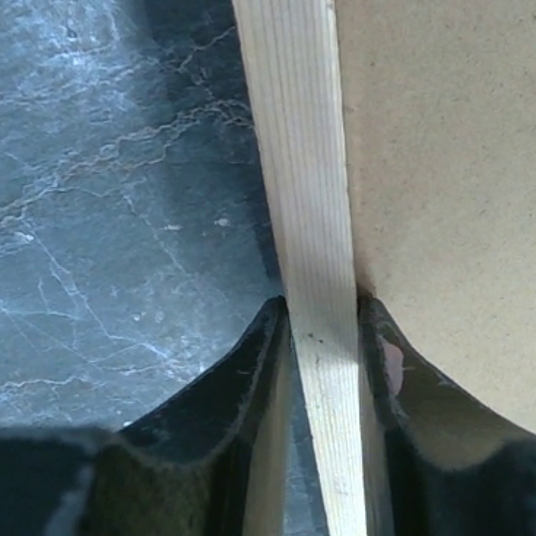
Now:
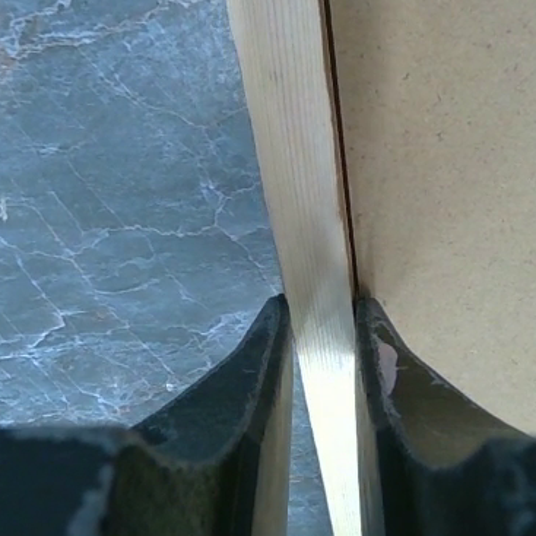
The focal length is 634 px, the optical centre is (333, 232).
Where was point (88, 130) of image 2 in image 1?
out of view
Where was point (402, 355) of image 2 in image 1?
on the gripper
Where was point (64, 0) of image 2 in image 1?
out of view
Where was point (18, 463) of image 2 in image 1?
on the gripper
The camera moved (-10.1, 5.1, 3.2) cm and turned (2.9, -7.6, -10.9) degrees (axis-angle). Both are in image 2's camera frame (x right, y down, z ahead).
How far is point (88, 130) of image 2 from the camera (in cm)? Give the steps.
Same point in image 1: out of view, so can't triangulate
Depth by eye ≈ 13.6 cm
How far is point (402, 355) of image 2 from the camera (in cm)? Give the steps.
Same point in image 1: it moves with the camera, so can't triangulate
Depth by eye ≈ 10.5 cm
